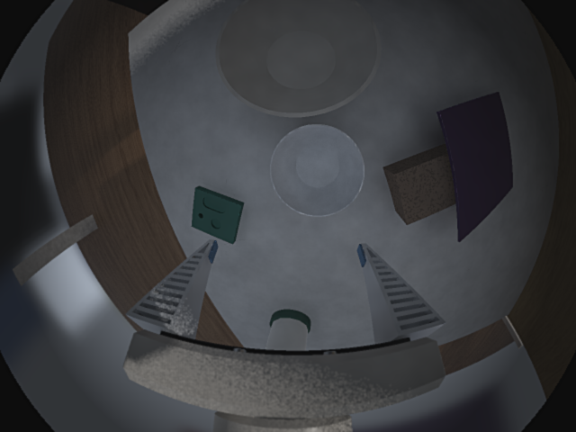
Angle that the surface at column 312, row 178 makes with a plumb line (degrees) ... 90°
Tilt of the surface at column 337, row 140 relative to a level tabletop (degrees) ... 56°
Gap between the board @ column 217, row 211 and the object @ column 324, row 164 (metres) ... 0.08 m
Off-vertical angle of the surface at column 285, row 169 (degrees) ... 36°
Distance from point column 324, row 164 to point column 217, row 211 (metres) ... 0.18 m
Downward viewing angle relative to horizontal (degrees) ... 64°
